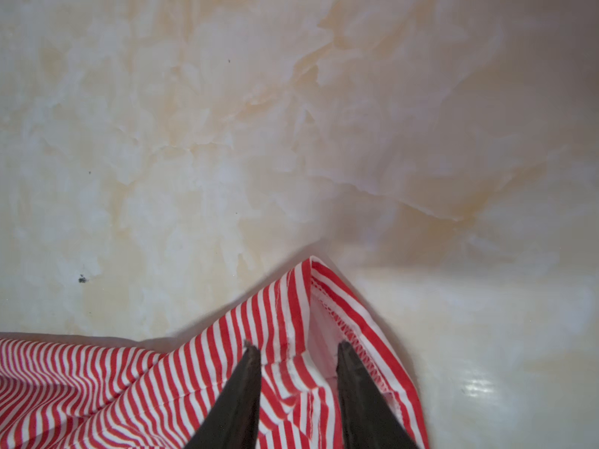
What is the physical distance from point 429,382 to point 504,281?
0.058 m

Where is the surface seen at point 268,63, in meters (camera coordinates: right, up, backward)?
(-0.016, 0.079, -0.131)

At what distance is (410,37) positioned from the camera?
0.110 m

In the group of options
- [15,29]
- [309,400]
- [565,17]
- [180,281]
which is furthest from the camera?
[15,29]

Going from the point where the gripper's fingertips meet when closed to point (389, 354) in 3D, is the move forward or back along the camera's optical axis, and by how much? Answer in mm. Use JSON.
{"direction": "forward", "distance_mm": 29}

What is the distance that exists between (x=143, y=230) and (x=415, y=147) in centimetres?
17.3

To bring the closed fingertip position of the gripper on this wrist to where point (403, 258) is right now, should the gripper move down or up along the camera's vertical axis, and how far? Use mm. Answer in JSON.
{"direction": "up", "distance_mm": 33}

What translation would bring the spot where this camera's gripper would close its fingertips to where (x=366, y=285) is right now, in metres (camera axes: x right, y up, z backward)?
(0.033, 0.019, -0.033)

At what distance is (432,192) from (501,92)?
0.148 ft

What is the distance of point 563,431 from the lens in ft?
0.364

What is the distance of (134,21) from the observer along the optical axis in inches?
6.04

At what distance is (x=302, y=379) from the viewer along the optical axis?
12.4cm

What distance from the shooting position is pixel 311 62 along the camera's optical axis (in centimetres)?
12.4

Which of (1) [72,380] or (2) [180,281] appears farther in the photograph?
(1) [72,380]

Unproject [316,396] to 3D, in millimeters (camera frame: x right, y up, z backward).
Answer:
(9, -84, -135)

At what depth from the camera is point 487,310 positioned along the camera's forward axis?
0.374 ft

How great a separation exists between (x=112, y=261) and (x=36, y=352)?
118 mm

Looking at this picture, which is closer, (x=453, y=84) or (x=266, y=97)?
(x=453, y=84)

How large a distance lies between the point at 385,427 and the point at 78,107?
0.246 m

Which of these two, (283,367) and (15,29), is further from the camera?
(15,29)

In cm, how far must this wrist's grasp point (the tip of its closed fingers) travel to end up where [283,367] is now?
3.9

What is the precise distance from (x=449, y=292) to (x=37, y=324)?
0.319 metres

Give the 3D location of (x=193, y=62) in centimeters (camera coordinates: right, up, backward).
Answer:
(-6.1, 8.8, -14.4)

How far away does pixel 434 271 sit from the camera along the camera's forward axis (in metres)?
0.119

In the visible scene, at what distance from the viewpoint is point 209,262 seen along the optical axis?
158mm

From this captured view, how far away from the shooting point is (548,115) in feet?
0.323

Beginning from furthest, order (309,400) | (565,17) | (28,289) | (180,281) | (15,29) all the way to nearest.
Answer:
(28,289) → (15,29) → (180,281) → (309,400) → (565,17)
